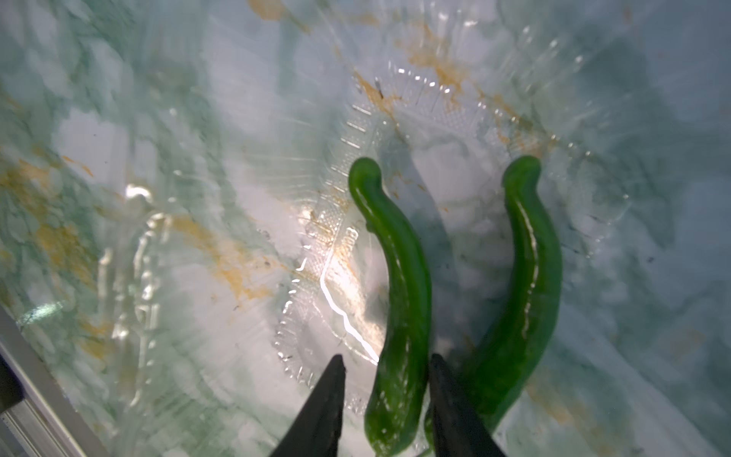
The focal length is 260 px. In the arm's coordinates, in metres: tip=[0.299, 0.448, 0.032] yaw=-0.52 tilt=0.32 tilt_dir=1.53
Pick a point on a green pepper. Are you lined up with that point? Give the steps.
Green pepper: pixel (399, 386)
Where the gripper would land: (378, 370)
Error right in the image: about 0.008 m
Error up in the image: about -0.001 m
Image right, in the arm's axes = (cos(yaw), sin(yaw)) = (cos(-0.52), sin(-0.52)) = (0.868, -0.497)
Image up, in the arm's axes = (-sin(yaw), cos(yaw)) = (0.497, 0.868)
Move = error right * image right + error up * image up = 0.008 * (0.868, -0.497) + (-0.001) * (0.497, 0.868) = (0.006, -0.005) m
Target = tip + move = (0.299, 0.448) + (0.006, -0.005) = (0.305, 0.443) m
Distance to move = sqrt(0.006^2 + (-0.005)^2) = 0.008 m
Lined up (within 0.02 m)? 0.008 < 0.02, so yes
